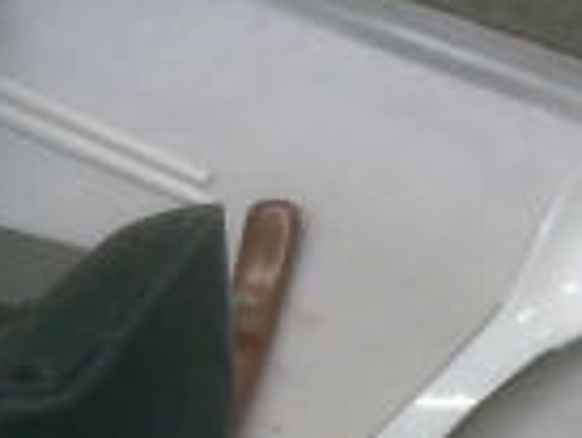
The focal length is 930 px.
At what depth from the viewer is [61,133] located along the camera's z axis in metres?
0.33

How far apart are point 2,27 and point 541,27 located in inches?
8.32

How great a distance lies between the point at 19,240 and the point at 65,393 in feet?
0.73

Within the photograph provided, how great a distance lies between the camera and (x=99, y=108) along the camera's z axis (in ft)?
1.09

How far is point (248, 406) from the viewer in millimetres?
241

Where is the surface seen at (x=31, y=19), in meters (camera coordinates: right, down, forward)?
(-0.097, -0.077, 0.379)

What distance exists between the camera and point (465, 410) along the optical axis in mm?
217

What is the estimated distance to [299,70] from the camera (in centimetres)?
31.9

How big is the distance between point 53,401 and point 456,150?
0.22m

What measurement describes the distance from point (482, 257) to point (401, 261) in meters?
0.02

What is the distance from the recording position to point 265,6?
1.131 ft

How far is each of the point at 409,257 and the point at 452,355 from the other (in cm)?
3.4

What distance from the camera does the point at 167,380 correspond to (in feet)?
0.27

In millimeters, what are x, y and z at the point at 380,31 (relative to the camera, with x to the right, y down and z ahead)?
(32, -65, 319)

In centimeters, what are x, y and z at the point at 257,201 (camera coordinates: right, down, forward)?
(-0.9, -0.5, 28.6)

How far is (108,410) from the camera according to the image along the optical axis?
7.2 centimetres

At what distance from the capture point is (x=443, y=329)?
0.24m
